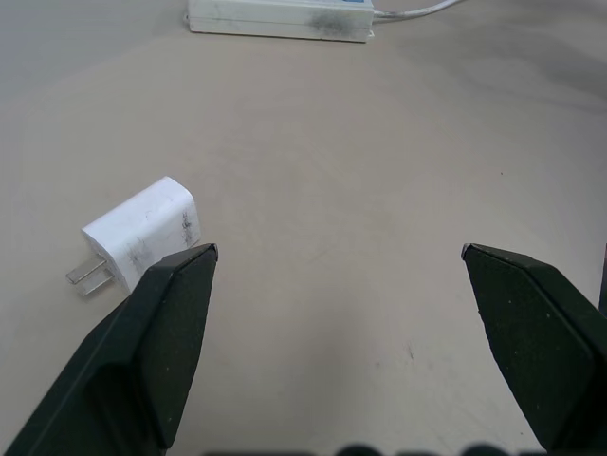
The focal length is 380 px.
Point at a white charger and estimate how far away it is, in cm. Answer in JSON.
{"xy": [142, 231], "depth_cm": 14.8}
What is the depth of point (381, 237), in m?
0.20
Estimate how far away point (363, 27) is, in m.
0.32
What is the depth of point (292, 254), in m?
0.19
